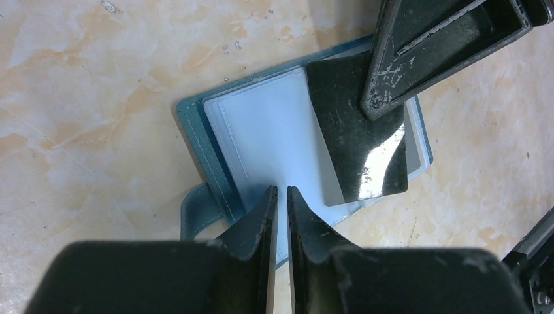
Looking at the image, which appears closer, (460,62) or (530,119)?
(460,62)

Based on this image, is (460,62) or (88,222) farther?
(460,62)

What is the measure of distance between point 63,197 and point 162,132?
0.05 meters

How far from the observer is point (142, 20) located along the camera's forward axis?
0.413ft

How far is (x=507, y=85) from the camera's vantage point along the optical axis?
274 mm

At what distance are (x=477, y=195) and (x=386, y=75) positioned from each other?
0.606ft

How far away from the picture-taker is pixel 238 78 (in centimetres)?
14.8

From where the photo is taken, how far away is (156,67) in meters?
0.13

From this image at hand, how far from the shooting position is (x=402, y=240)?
0.21 meters

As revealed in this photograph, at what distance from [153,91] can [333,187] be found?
110 mm

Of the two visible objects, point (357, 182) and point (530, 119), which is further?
point (530, 119)

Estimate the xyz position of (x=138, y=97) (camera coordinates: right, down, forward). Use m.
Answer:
(-0.065, -0.027, 0.127)

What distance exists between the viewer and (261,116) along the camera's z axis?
0.15 m

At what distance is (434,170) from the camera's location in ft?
0.75

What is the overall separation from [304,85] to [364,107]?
3.6 centimetres

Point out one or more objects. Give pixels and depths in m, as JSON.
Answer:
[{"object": "teal card holder", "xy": [196, 140], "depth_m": 0.134}, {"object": "shiny black credit card", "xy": [356, 147], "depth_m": 0.168}]

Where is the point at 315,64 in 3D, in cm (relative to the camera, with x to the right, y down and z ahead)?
(1.9, -5.2, 15.8)

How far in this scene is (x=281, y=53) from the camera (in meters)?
0.16
